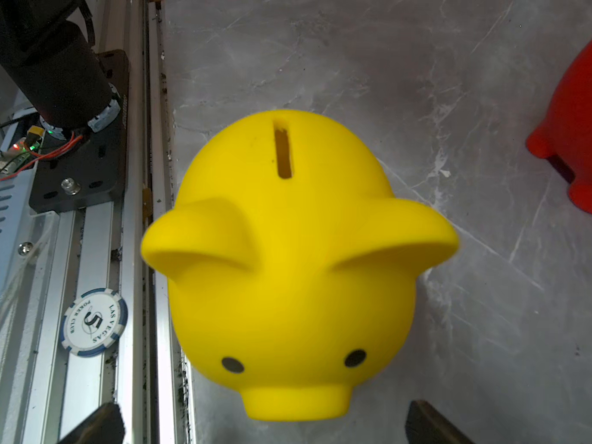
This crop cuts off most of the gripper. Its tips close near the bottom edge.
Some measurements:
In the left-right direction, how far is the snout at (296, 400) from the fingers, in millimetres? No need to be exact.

right by 9 mm

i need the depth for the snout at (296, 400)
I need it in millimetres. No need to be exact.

about 90 mm

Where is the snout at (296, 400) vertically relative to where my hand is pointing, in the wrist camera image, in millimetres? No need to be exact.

up by 10 mm

